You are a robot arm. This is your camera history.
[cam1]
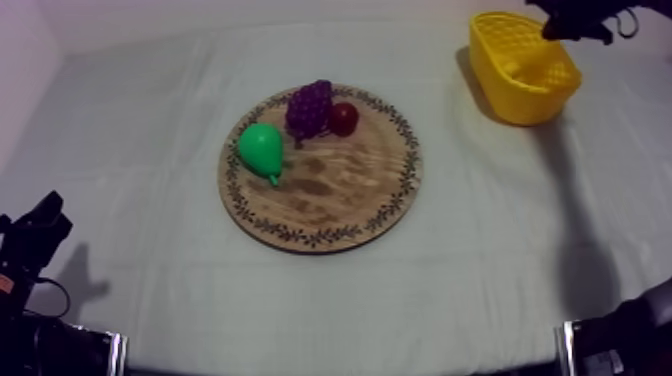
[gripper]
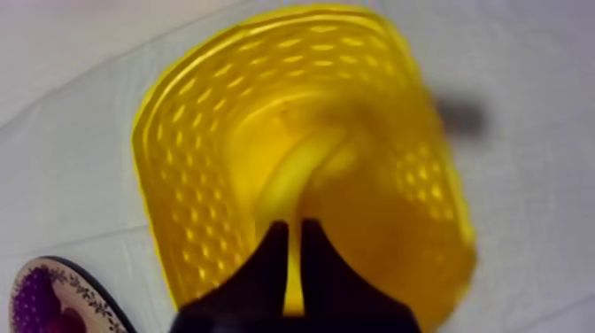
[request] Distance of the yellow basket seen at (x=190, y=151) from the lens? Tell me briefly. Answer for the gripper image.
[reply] 235 mm, roughly.
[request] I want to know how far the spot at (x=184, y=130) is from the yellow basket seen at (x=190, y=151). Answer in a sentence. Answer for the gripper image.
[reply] My estimate is 15 mm.
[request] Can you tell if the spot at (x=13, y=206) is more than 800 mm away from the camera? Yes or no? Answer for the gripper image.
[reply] no
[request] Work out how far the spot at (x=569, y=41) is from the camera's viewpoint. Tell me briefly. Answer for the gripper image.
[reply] Around 259 mm.
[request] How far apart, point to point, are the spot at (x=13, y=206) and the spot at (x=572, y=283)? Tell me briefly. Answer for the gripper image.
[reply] Best guess: 687 mm.
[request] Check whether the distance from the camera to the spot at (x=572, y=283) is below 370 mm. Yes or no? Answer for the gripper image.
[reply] yes
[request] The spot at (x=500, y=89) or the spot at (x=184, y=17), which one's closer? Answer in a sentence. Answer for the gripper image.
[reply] The spot at (x=500, y=89) is closest.
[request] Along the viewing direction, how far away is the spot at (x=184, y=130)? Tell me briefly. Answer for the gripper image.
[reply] Maybe 231 mm.
